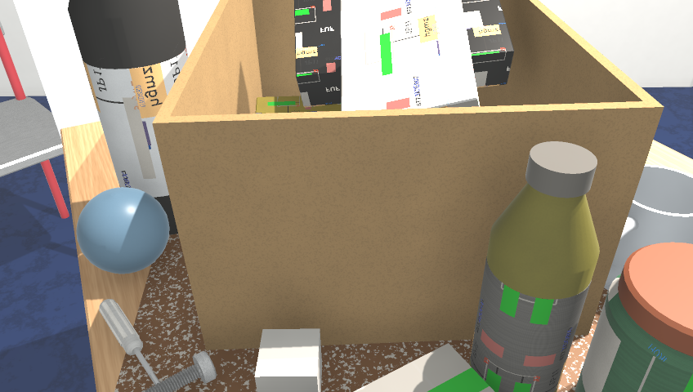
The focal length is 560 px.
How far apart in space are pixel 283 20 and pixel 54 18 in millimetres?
294

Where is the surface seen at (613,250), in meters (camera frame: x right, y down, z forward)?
(0.162, 0.033, 0.339)

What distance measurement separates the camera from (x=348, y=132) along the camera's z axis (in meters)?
0.29

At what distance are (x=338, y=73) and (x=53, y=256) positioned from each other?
5.609 feet

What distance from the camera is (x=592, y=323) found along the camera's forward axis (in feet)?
1.23

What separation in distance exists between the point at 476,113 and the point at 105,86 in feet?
0.90

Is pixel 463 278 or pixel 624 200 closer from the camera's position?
pixel 624 200

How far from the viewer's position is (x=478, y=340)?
325mm

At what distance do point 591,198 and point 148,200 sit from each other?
0.31 m

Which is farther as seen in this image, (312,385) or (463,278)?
(463,278)

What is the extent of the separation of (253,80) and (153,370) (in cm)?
33.8

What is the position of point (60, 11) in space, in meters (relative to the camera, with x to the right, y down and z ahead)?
(-0.350, -0.225, 0.682)

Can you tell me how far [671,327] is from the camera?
0.814 feet

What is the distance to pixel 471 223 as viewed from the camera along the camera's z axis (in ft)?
1.06

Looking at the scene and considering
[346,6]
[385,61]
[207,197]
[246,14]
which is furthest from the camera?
[246,14]

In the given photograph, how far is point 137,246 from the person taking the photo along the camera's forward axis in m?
0.41

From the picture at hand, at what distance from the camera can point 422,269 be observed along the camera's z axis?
1.123 ft

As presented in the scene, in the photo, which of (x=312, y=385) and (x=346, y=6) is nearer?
(x=312, y=385)

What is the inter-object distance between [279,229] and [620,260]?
24.8 cm

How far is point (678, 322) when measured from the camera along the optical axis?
0.813 ft

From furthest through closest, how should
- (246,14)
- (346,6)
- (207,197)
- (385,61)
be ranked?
1. (246,14)
2. (346,6)
3. (385,61)
4. (207,197)

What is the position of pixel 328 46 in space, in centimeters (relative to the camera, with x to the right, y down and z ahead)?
(-1.5, -12.1, 44.9)

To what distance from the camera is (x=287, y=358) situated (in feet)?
1.07
